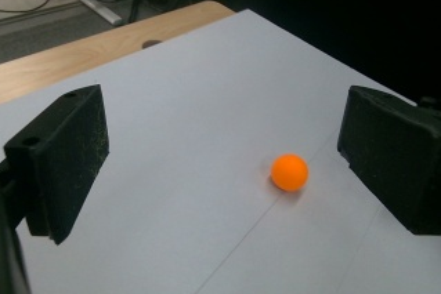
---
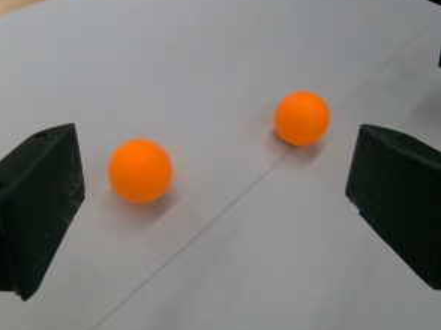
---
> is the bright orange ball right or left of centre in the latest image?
left
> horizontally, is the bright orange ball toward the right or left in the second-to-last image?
right
